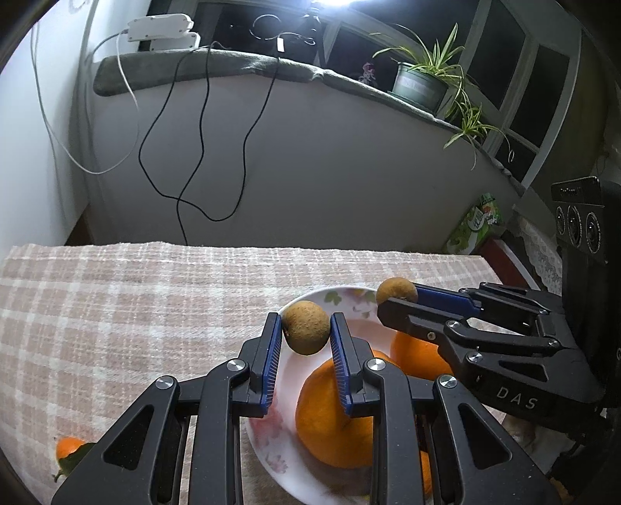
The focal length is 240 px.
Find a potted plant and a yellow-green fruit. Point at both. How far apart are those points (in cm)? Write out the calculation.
Potted plant: pixel (423, 81), depth ≈ 42.1 cm
Yellow-green fruit: pixel (305, 319), depth ≈ 11.0 cm
Offset in the image plane ≈ 55.6 cm
Depth offset = 42.1 - 11.0 = 31.1 cm
Total distance = √(offset in the image plane² + depth offset²) = √(55.6² + 31.1²) = 63.7 cm
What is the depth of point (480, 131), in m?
0.36
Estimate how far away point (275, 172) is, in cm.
47.5
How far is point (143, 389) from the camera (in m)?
0.12
